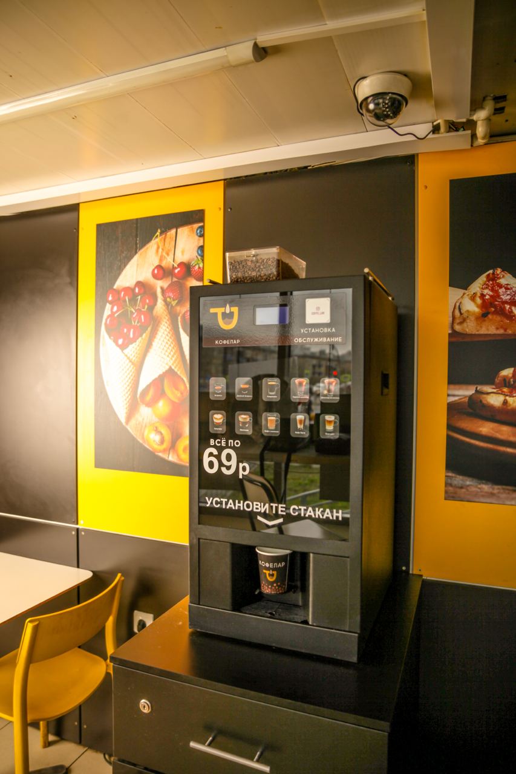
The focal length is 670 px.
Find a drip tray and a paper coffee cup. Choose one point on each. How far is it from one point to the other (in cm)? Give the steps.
Drip tray: pixel (276, 611), depth ≈ 138.4 cm
Paper coffee cup: pixel (273, 569), depth ≈ 137.6 cm
Gap in the image plane ≈ 8.9 cm
Depth gap = 138.4 − 137.6 = 0.8 cm
Distance = √(gap in the image plane² + depth gap²) = √(8.9² + 0.8²) = 8.9 cm
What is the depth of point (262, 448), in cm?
134.7
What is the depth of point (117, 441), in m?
2.193
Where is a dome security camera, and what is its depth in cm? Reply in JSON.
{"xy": [383, 97], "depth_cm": 150.0}
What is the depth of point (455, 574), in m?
1.717
